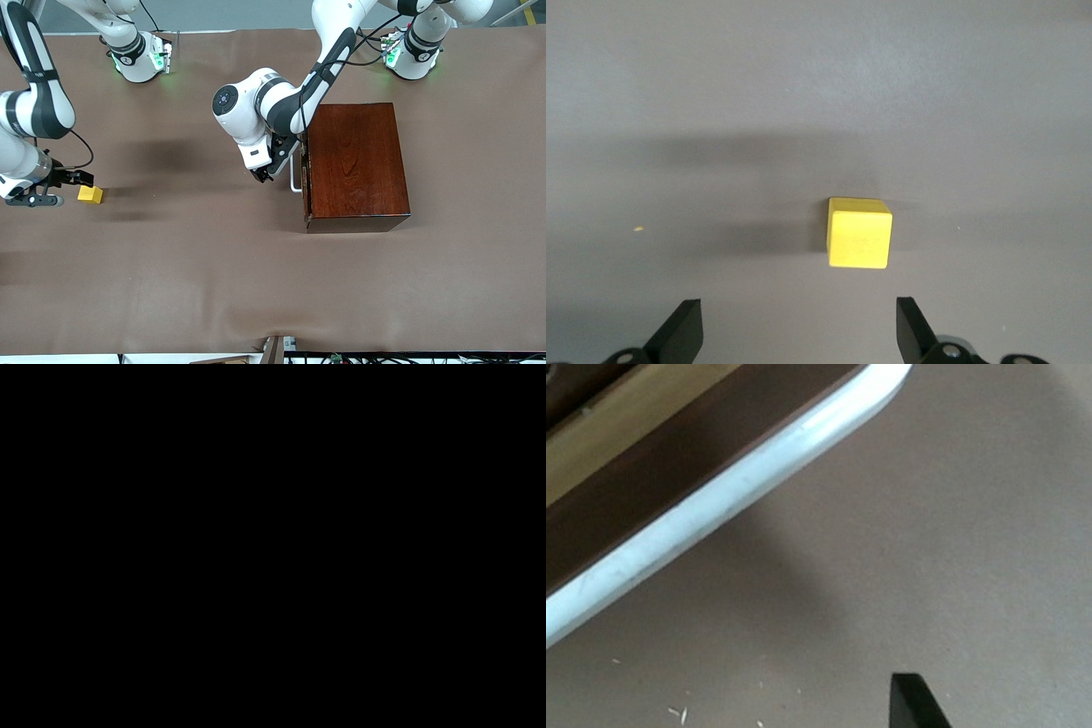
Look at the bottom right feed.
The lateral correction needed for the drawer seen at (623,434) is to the left.
